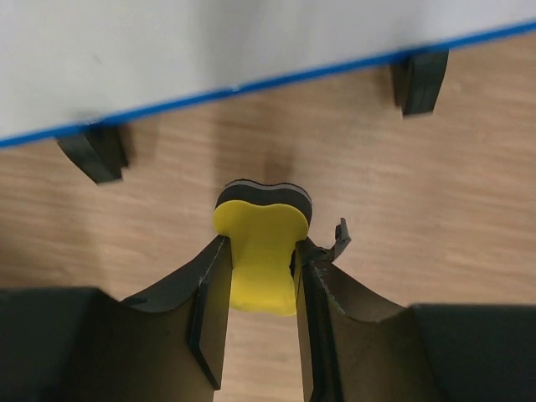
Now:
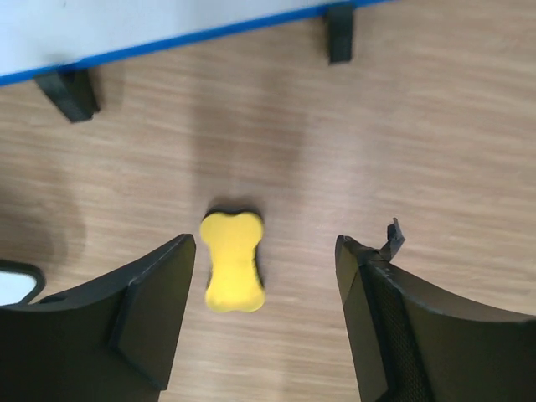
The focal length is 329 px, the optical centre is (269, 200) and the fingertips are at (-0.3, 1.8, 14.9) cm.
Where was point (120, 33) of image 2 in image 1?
[159, 86]
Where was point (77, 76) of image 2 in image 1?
[106, 134]
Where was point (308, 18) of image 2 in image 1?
[382, 64]
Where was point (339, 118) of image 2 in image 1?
[403, 172]
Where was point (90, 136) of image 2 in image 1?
[118, 195]
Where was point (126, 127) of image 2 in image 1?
[160, 184]
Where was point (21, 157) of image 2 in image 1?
[39, 217]
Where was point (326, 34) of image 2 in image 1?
[405, 82]
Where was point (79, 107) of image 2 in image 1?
[107, 168]
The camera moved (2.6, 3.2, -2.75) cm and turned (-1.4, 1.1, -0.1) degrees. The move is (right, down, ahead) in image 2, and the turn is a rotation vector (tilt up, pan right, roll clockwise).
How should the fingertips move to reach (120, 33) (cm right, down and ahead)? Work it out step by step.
In image 1: (159, 86)
Lens distortion: small
With the camera's turn undone = (159, 86) rotated by (1.4, -1.1, 0.1) degrees = (151, 76)
Disparity in y = 76 - 33 = 43 px
Pixels from centre = 76 - 200 = -124 px
Depth = (focal length × move down - pixels from centre × move ahead) / disparity = (329 × 3.2 - (-124) × (-2.75)) / 43 = (1052.8 - 341) / 43 = 711.8 / 43 = 16.6 cm
Right of the camera ≈ -7.6 cm
Down from the camera ≈ -8.6 cm
Offset = (right, down, depth) - fingertips = (-7.6, -8.6, 16.6) - (-0.3, 1.8, 14.9) = (-7.3, -10.4, 1.7) cm
Would closing now pinch that exact spot? no
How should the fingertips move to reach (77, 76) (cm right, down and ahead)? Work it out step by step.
In image 1: (106, 134)
Lens distortion: small
With the camera's turn undone = (106, 134) rotated by (1.4, -1.1, 0.1) degrees = (97, 125)
Disparity in y = 125 - 76 = 49 px
Pixels from centre = 125 - 200 = -75 px
Depth = (focal length × move down - pixels from centre × move ahead) / disparity = (329 × 3.2 - (-75) × (-2.75)) / 49 = (1052.8 - 206.25) / 49 = 846.55 / 49 = 17.3 cm
Right of the camera ≈ -10.3 cm
Down from the camera ≈ -6.6 cm
Offset = (right, down, depth) - fingertips = (-10.3, -6.6, 17.3) - (-0.3, 1.8, 14.9) = (-10.0, -8.4, 2.4) cm
Would closing now pinch that exact spot? no
